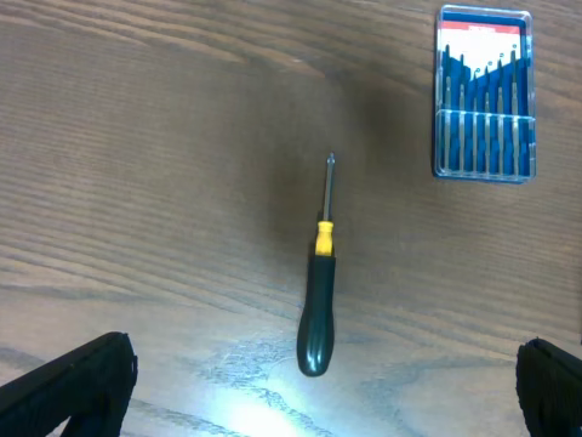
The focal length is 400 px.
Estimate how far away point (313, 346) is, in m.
0.25
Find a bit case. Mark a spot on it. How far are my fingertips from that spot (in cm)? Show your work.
Where the fingertips would meet: pixel (323, 358), depth ≈ 9.5 cm
Bit case: pixel (485, 85), depth ≈ 29.3 cm
Ahead = object depth - fingertip depth = 29.3 - 9.5 = 19.8 cm
Right of the fingertips ≈ 11.9 cm
Down from the fingertips ≈ -13.4 cm
Distance = sqrt(ahead^2 + right^2 + down^2) = sqrt(19.8^2 + 11.9^2 + (-13.4)^2) = 26.7 cm
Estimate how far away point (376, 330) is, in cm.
26.8
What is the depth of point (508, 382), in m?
0.27
